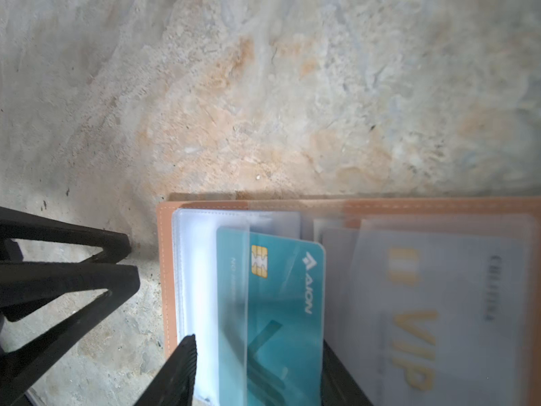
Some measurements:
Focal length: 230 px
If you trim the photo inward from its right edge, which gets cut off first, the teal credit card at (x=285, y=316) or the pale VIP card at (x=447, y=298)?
the pale VIP card
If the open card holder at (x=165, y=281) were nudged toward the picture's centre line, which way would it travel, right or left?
right
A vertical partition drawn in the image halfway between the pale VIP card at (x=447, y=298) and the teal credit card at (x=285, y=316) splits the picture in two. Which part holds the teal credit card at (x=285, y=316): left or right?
left
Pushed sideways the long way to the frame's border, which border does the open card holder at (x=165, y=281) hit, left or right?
right
